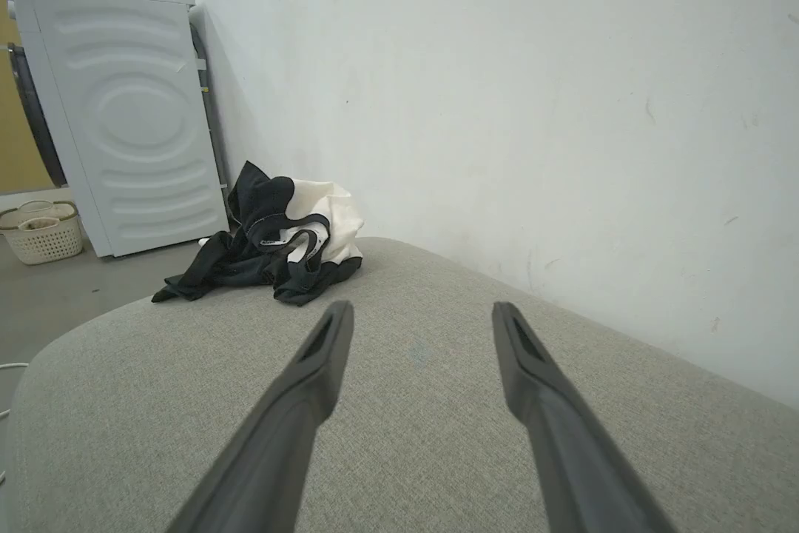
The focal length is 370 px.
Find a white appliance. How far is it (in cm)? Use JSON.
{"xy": [109, 47], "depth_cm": 115.3}
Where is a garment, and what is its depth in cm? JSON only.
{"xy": [293, 252], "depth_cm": 43.8}
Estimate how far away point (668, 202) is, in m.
0.436
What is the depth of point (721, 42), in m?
0.359
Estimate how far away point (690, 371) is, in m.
0.350
